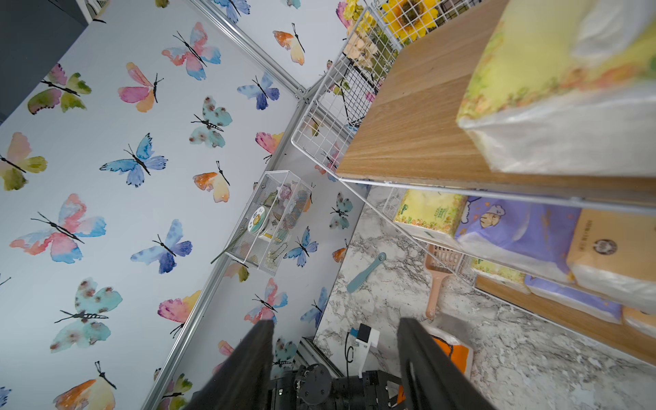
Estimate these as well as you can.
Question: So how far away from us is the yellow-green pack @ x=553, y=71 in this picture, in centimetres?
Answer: 8.4 centimetres

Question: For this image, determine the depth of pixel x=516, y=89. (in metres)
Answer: 0.096 metres

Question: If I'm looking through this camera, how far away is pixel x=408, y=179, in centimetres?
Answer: 18.7 centimetres

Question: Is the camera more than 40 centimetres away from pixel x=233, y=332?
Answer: Yes

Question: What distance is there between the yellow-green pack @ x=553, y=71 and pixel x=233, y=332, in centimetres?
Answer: 85.5 centimetres

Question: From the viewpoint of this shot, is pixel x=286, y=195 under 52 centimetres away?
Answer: No

